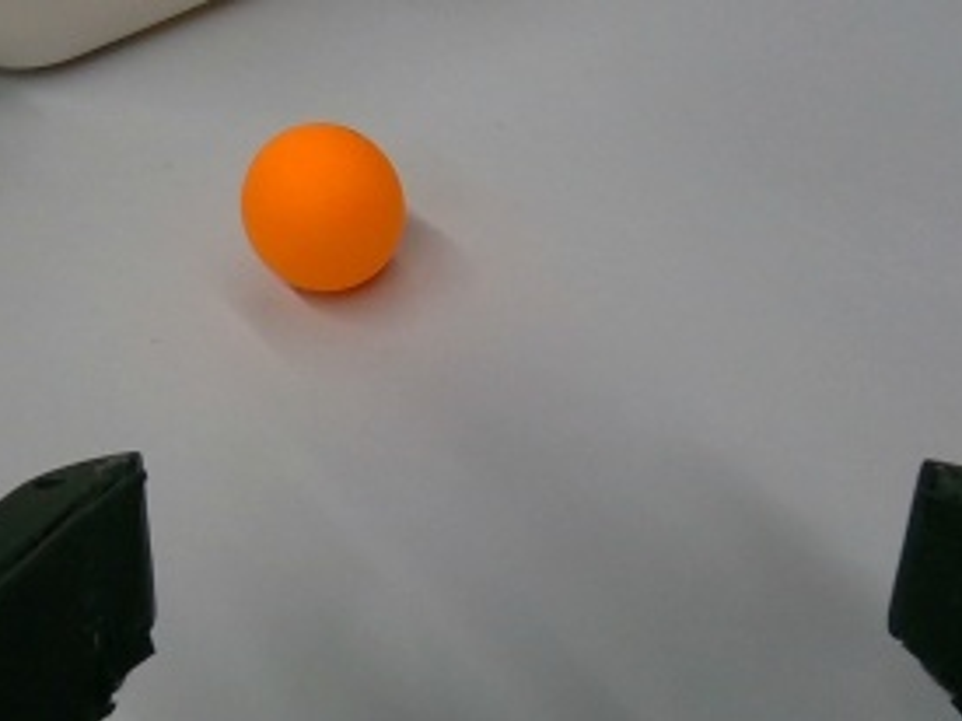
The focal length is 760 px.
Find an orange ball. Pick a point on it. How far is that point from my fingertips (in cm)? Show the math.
Where the fingertips would meet: pixel (503, 464), depth ≈ 11.2 cm
Orange ball: pixel (323, 187), depth ≈ 17.4 cm
Forward = object depth - fingertip depth = 17.4 - 11.2 = 6.2 cm
Right of the fingertips ≈ -3.6 cm
Down from the fingertips ≈ -6.0 cm
Straight-line distance = sqrt(forward^2 + right^2 + down^2) = sqrt(6.2^2 + (-3.6)^2 + (-6.0)^2) = 9.3 cm
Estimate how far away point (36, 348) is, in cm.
19.4
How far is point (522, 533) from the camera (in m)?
0.157
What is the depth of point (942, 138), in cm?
22.6
